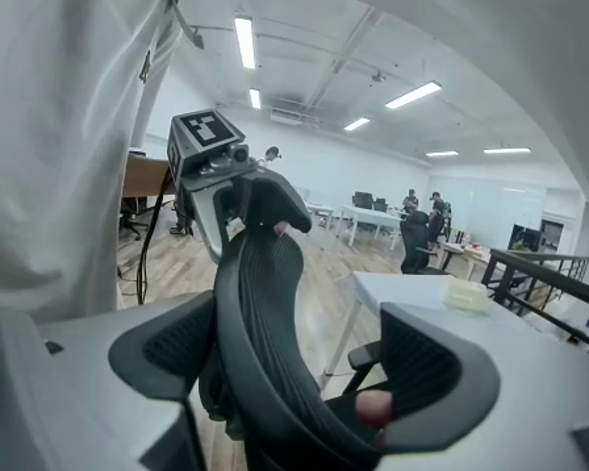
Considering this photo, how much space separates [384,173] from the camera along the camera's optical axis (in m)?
5.100

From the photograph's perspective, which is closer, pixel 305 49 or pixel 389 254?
pixel 305 49

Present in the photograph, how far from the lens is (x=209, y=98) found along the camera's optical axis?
406.6cm

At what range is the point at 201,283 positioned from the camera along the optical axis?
5.957 ft

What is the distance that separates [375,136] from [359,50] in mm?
2849

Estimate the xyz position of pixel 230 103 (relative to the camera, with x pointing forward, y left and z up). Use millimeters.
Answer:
(4552, 1779, 3558)

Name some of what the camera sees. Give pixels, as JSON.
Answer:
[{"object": "backrest", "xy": [263, 317]}]

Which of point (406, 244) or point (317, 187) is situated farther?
point (317, 187)

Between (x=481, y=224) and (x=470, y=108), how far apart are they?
9.292ft

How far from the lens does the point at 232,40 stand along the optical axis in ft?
7.217

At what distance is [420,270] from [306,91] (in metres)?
4.320

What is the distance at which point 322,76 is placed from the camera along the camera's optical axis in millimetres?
3131

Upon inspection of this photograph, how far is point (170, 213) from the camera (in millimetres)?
3508

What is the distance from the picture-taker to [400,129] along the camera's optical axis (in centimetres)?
470.8

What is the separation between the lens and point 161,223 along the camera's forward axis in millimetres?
2943

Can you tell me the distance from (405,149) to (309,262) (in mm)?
4535

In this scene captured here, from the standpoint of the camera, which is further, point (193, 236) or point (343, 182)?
point (343, 182)

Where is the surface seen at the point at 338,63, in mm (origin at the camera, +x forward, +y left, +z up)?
(2523, -742, 2822)
